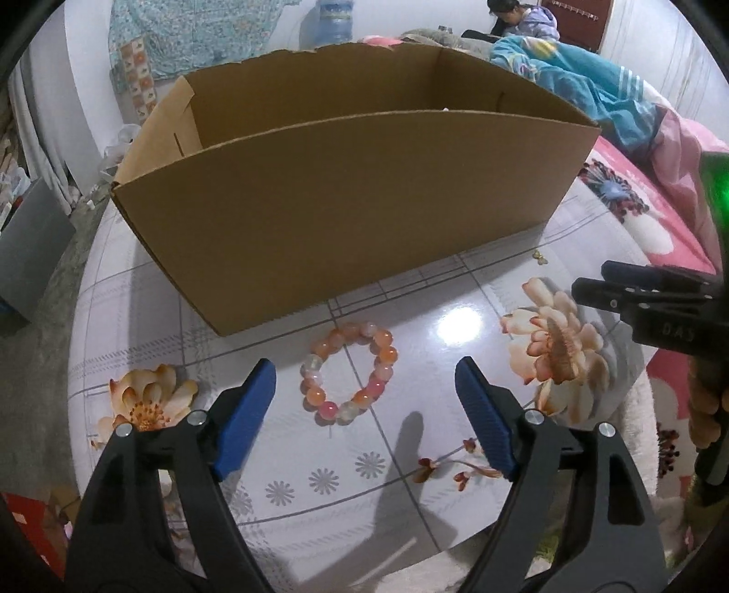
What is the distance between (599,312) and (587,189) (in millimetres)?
182

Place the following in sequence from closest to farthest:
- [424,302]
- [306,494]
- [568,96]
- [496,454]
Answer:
[496,454] < [306,494] < [424,302] < [568,96]

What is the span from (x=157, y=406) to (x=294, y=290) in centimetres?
11.3

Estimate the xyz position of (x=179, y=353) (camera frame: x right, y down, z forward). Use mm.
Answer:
(-117, 39, 143)

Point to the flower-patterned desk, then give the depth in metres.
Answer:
[456,479], 0.116 metres

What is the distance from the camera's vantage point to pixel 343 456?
4.81 inches

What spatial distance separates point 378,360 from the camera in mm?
150

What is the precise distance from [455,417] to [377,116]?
0.144m

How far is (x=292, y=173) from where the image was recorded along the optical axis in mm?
86

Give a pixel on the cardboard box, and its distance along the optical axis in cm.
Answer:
(346, 215), 11.5 cm

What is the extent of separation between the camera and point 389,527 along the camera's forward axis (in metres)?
0.101

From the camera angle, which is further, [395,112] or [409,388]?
[409,388]

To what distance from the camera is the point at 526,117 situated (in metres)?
0.099

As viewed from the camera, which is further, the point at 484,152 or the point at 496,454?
the point at 484,152

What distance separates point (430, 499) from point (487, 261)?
16.3cm

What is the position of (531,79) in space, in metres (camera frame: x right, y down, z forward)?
(0.408, -0.526, 0.455)

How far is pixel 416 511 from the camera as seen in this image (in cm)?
10.7

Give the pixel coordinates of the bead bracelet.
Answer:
[349,372]

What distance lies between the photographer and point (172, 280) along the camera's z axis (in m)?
0.099

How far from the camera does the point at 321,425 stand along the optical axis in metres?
0.130
